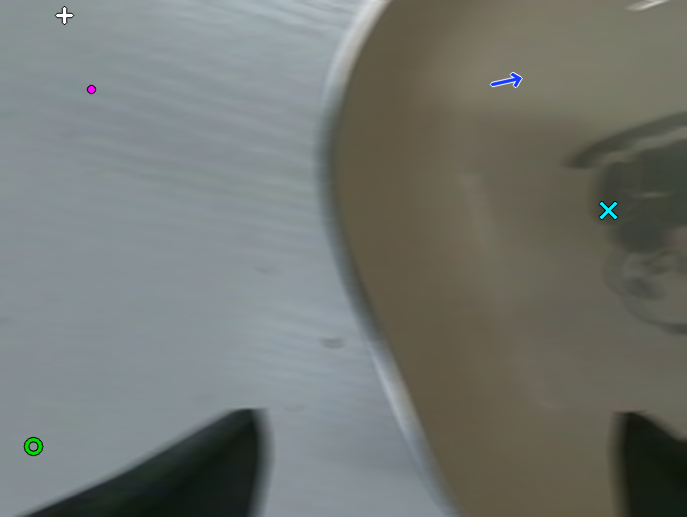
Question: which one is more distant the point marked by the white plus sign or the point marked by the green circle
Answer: the point marked by the green circle

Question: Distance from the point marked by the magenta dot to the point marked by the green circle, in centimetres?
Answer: about 10.3 cm

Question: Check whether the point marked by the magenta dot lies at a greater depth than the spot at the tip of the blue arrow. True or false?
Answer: true

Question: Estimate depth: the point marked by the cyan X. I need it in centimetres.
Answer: about 17.1 cm

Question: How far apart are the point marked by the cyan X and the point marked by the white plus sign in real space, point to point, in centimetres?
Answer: about 12.6 cm

